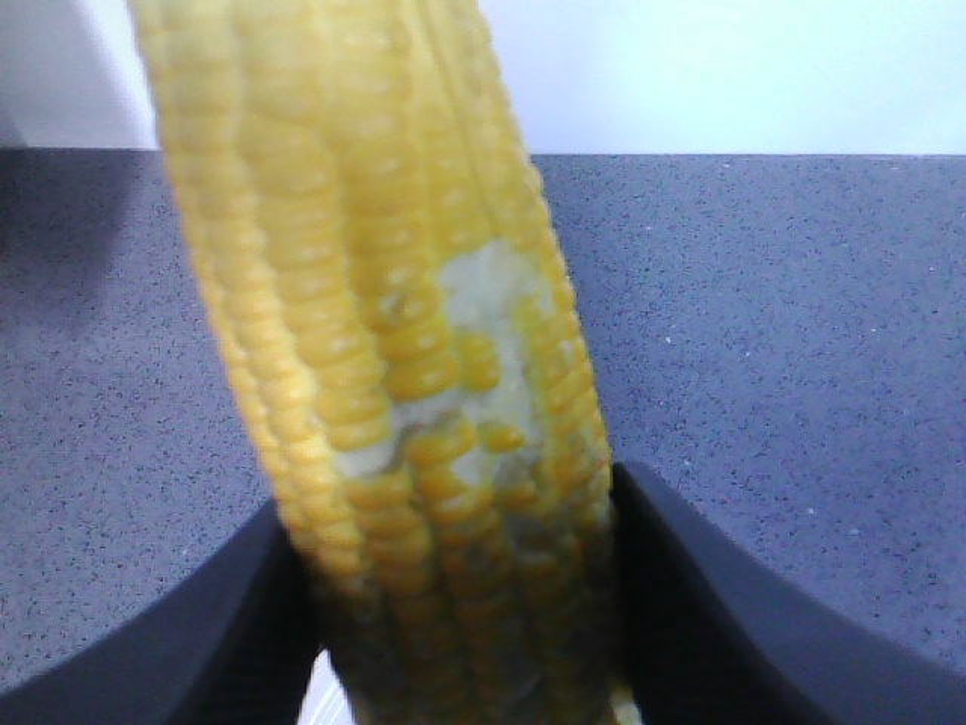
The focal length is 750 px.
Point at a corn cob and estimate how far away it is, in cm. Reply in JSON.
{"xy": [387, 293], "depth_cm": 8.4}
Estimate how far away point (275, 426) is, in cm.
9.1
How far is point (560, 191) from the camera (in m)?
0.55
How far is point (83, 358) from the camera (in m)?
0.51
